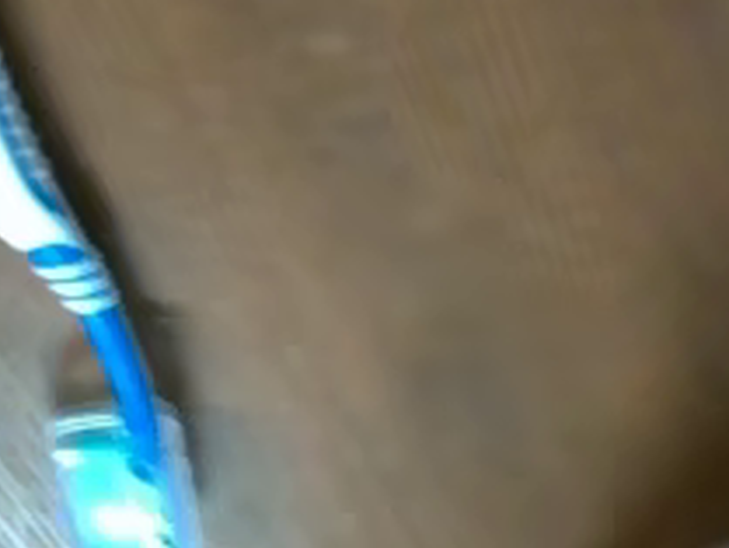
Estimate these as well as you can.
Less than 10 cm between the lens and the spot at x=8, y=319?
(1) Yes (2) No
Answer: 2
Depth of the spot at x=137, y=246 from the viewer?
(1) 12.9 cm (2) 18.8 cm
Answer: 2
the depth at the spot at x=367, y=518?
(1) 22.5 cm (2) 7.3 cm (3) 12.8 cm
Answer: 1
